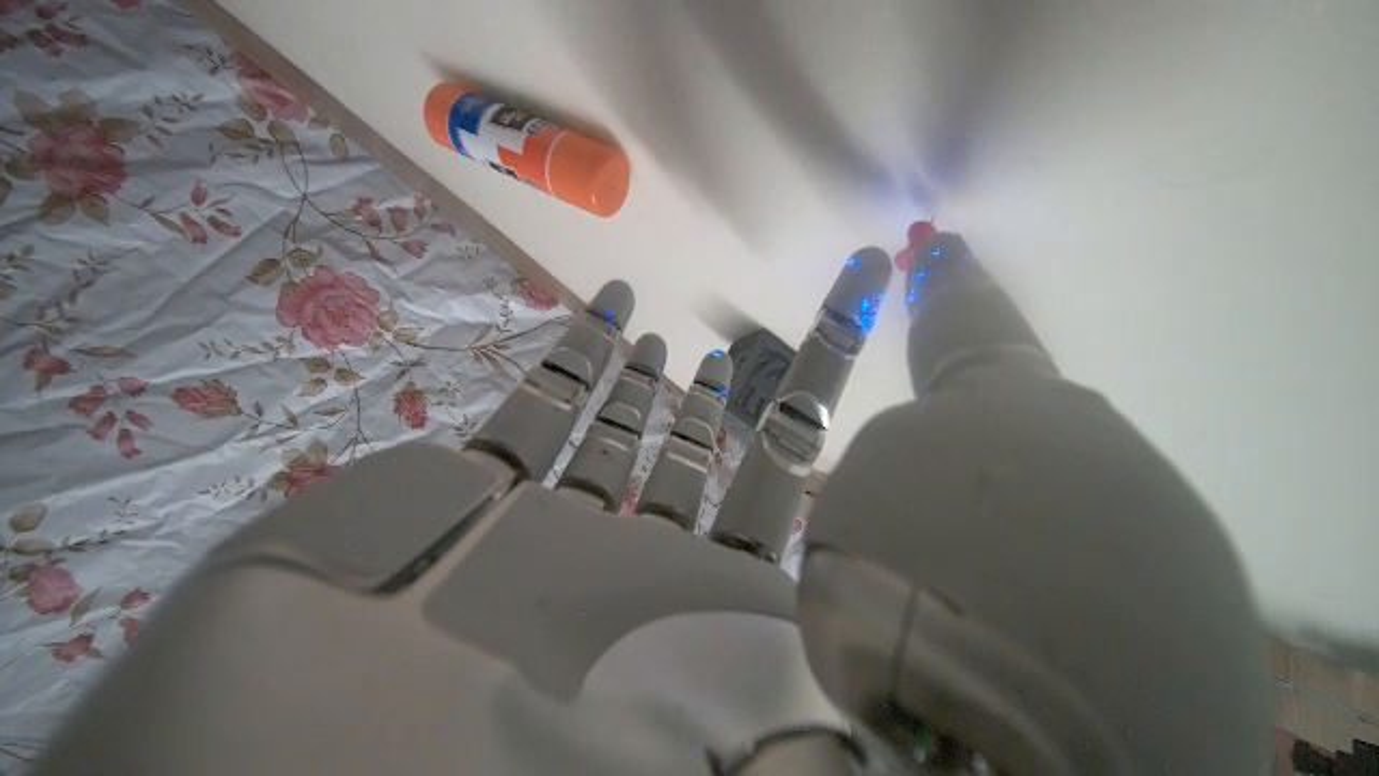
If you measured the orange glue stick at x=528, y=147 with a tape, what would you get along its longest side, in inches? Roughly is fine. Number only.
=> 4
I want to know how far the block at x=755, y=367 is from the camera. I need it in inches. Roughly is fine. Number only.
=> 11
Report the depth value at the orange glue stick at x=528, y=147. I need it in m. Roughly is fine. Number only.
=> 0.20
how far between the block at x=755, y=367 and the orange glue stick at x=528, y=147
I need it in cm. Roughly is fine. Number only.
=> 16
